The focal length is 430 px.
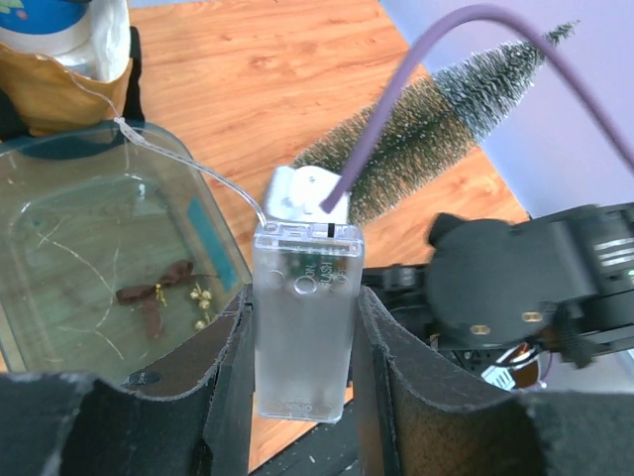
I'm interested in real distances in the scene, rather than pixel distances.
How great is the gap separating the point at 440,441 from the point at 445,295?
14.2 centimetres

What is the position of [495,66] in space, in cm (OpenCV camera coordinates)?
(16.0, -15.3, 38.4)

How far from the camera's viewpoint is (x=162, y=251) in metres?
0.562

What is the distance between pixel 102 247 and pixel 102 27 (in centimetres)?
25.4

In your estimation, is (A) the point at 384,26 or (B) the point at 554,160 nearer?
(B) the point at 554,160

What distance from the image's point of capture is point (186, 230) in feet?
1.908

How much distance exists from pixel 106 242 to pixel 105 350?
136mm

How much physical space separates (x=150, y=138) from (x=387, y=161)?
0.301 m

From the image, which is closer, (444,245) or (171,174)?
(444,245)

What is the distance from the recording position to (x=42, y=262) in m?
0.502

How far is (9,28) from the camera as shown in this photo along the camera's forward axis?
1.465 feet

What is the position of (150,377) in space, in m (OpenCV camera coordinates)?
(-0.028, 0.024, 0.072)

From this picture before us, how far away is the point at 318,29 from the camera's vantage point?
2.770 feet

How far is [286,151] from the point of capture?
70.0 cm

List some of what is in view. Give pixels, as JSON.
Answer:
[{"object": "clear battery box", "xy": [307, 317]}]

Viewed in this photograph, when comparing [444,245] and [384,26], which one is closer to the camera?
[444,245]

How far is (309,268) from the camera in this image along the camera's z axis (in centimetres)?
12.7

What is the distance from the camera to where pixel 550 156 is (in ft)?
2.770
